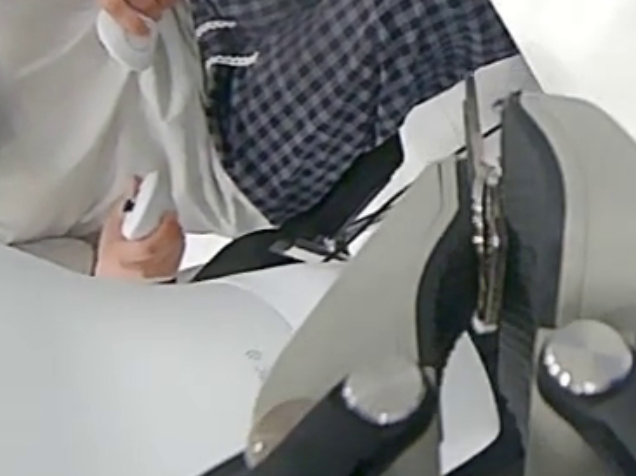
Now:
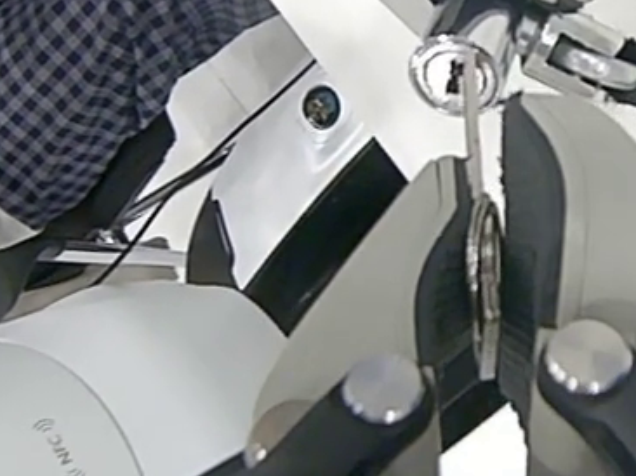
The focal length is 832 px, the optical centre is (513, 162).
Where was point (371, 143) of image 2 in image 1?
hidden
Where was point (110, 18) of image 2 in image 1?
[365, 42]
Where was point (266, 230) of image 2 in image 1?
hidden
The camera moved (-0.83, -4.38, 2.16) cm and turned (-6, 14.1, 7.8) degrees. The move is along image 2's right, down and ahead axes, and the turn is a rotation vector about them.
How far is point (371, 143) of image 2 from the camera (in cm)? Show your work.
In image 1: hidden, so can't triangulate
Estimated depth: about 87.1 cm
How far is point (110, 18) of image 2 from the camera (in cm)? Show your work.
In image 1: (365, 42)
Lens distortion: small
Corrected for the turn = (365, 42) rotated by (6, -14.1, -7.8) degrees = (111, -24)
Shift in y = -24 - 18 = -42 px
Pixels from centre = -24 - 162 = -186 px
Depth = (focal length * move down - pixels from centre * move ahead) / shift = (832 * (-4.38) - (-186) * 2.16) / (-42) = (-3644.16 - (-401.76)) / (-42) = -3242.4 / (-42) = 77.2 cm
